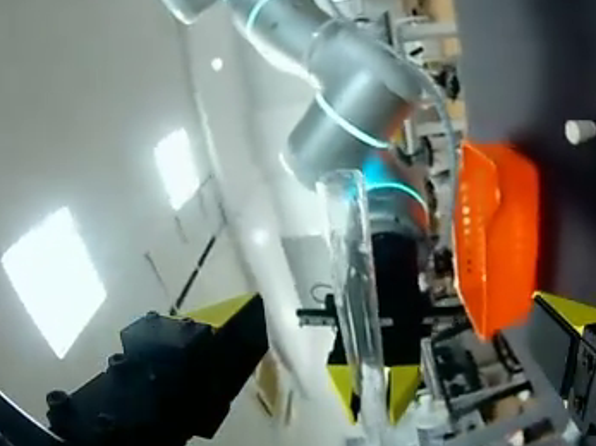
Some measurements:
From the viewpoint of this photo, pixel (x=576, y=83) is 0.26m away.
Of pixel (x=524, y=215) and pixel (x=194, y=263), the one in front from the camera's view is pixel (x=524, y=215).
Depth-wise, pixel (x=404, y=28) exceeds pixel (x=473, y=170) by 1.00m.
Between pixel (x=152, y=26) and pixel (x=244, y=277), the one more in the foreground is pixel (x=152, y=26).
